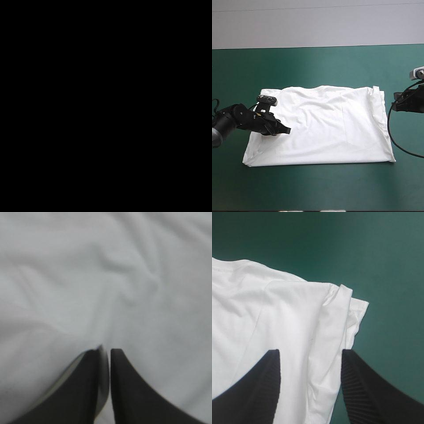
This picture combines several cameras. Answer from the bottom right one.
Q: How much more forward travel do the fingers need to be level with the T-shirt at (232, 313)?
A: 28.3 centimeters
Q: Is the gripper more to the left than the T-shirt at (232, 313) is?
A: No
